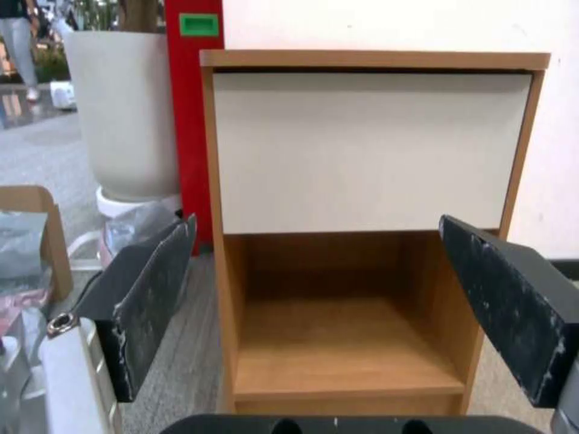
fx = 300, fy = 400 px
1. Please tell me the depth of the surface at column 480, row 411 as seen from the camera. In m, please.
About 0.540 m
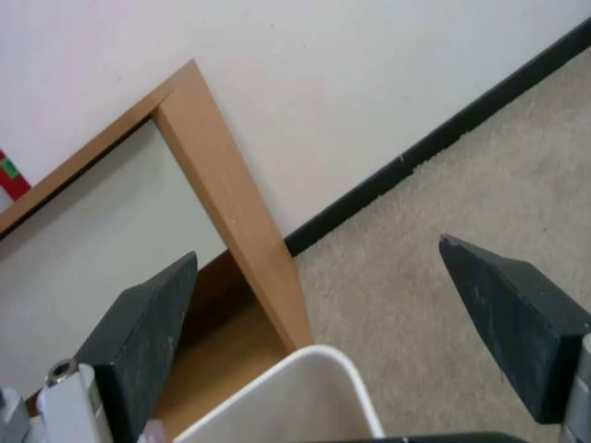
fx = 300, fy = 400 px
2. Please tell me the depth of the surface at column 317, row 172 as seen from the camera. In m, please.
About 0.798 m
